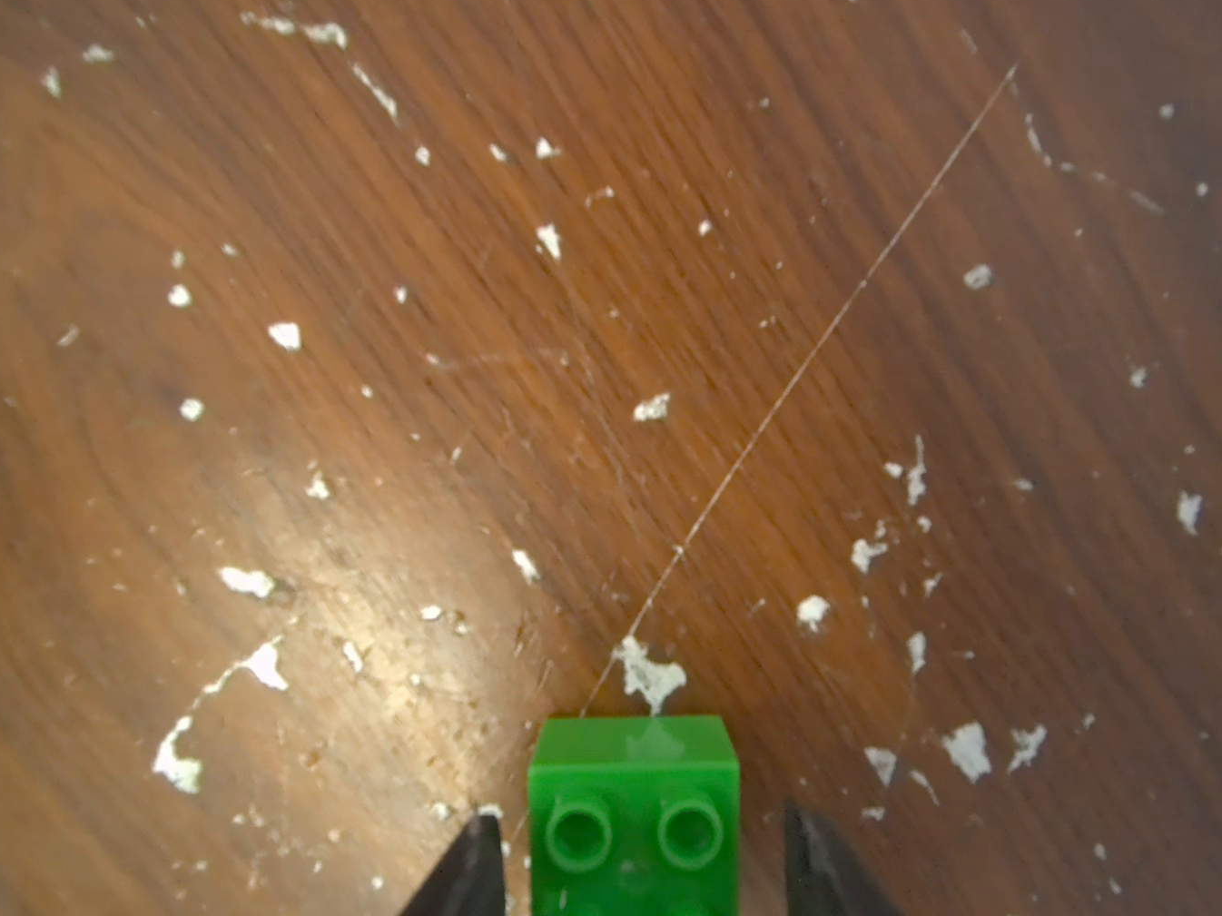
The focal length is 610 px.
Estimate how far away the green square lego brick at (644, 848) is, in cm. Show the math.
True size: about 3.0 cm
Edges: (532, 850), (738, 848)
Apparent size = sqrt((738 - 532)^2 + (850 - 848)^2) = 206 px
Depth = focal length * true size / apparent size = 610 * 3.0 / 206 = 8.9 cm
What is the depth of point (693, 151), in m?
0.106
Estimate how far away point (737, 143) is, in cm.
10.6
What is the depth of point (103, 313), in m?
0.104
